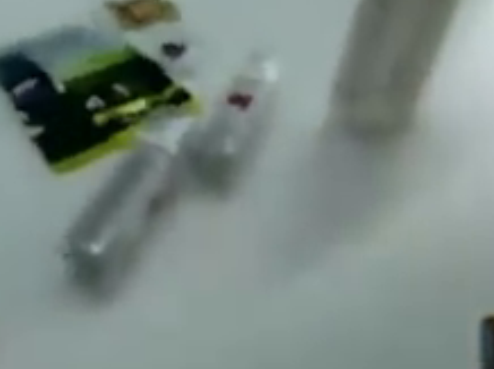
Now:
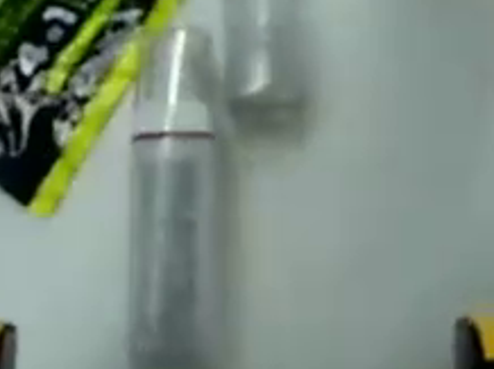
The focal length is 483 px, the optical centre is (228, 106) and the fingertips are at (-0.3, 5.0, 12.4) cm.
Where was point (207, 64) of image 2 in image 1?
[189, 139]
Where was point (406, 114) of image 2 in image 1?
[297, 210]
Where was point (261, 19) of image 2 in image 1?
[229, 121]
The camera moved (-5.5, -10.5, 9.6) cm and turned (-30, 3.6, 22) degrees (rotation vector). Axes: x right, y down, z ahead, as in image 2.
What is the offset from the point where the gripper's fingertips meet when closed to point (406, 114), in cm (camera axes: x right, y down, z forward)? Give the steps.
In image 1: (297, 210)
Lens distortion: small
With the camera's turn undone = (297, 210) rotated by (30, -3.6, -22) degrees = (253, -72)
Parallax in y = -72 − 114 = -186 px
Pixels from centre = -72 − 106 = -178 px
Depth = (focal length × move down − pixels from centre × move ahead) ÷ parallax = (483 × (-10.5) − (-178) × 9.6) ÷ (-186) = (-5071.5 − (-1708.8)) ÷ (-186) = -3362.7 ÷ (-186) = 18.1 cm
Right of the camera ≈ 7.0 cm
Down from the camera ≈ 0.3 cm
From the fingertips = (right, down, depth) − fingertips = (7.0, 0.3, 18.1) − (-0.3, 5.0, 12.4) = (7.3, -4.7, 5.7) cm
Between the fingers? no
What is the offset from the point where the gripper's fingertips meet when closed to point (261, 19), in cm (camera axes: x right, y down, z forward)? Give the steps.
In image 1: (229, 121)
Lens distortion: small
With the camera's turn undone = (229, 121) rotated by (30, -3.6, -22) degrees = (150, -142)
Parallax in y = -142 − 19 = -161 px
Pixels from centre = -142 − 106 = -248 px
Depth = (focal length × move down − pixels from centre × move ahead) ÷ parallax = (483 × (-10.5) − (-248) × 9.6) ÷ (-161) = (-5071.5 − (-2380.8)) ÷ (-161) = -2690.7 ÷ (-161) = 16.7 cm
Right of the camera = (x − centre x) × depth ÷ focal length = (261 − 228) × 16.7 ÷ 483 = 1.1 cm
Down from the camera = (y − centre y) × depth ÷ focal length = (19 − 106) × 16.7 ÷ 483 = -3.0 cm
From the fingertips = (right, down, depth) − fingertips = (1.1, -3.0, 16.7) − (-0.3, 5.0, 12.4) = (1.4, -8.0, 4.3) cm
Between the fingers? no
